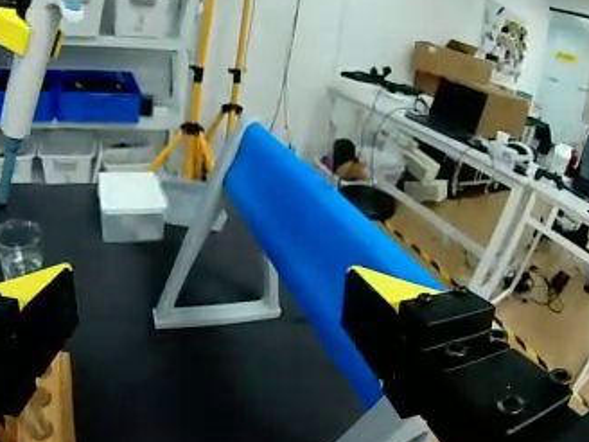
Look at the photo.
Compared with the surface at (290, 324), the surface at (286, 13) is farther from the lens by 181.8 cm.
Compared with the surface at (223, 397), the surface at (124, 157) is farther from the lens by 160.0 cm.
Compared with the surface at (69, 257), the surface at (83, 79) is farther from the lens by 130.6 cm.
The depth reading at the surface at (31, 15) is 23.5 cm.
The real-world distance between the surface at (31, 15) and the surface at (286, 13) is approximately 242.9 cm.
